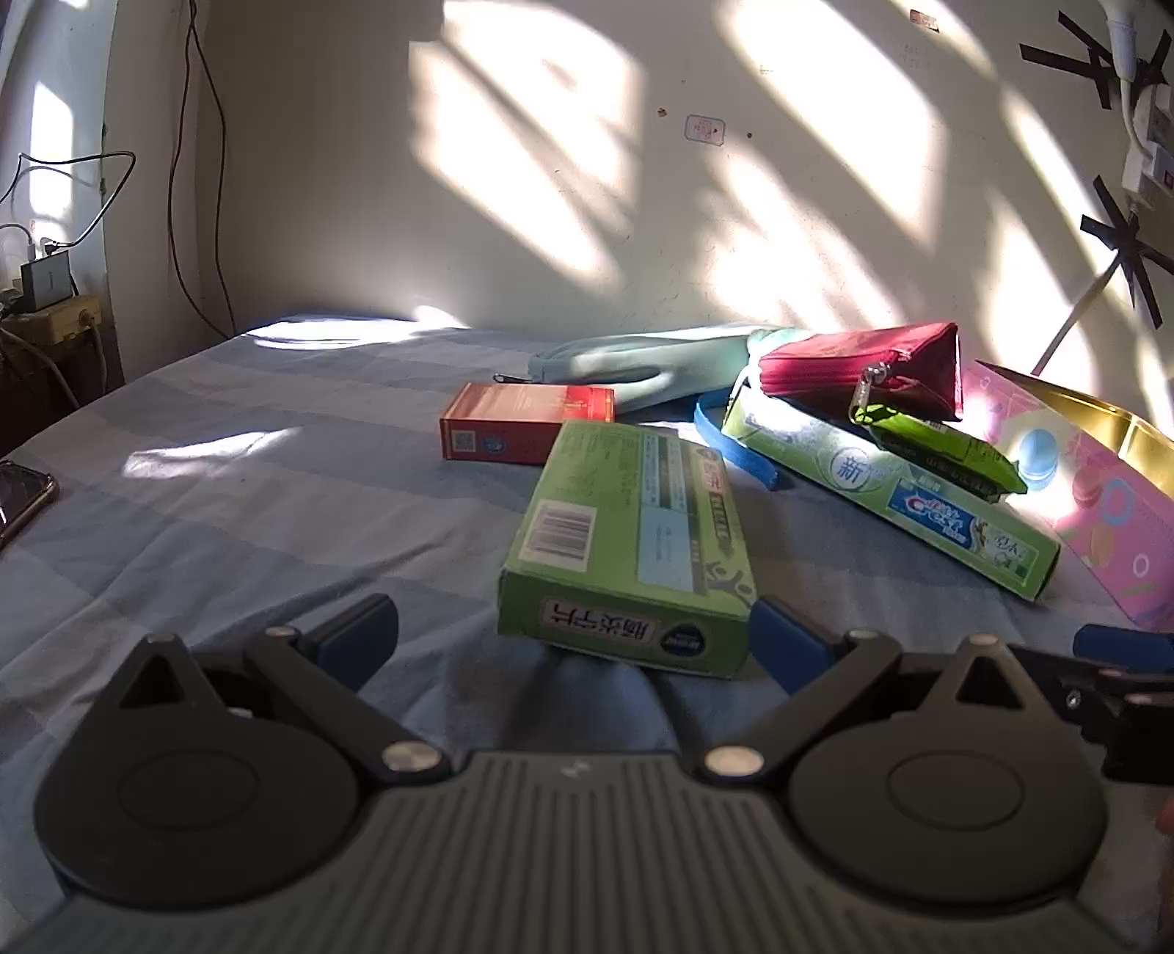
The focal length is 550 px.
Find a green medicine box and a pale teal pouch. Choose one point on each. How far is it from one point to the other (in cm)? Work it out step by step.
Green medicine box: at (632, 544), depth ≈ 17.3 cm
Pale teal pouch: at (646, 360), depth ≈ 32.4 cm
Gap in the image plane ≈ 9.4 cm
Depth gap = 32.4 - 17.3 = 15.1 cm
Distance = √(gap in the image plane² + depth gap²) = √(9.4² + 15.1²) = 17.8 cm
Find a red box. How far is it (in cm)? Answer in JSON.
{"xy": [525, 424], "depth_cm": 26.8}
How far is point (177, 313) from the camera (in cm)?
50.0
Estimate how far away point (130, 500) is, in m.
0.211
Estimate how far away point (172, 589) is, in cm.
16.8
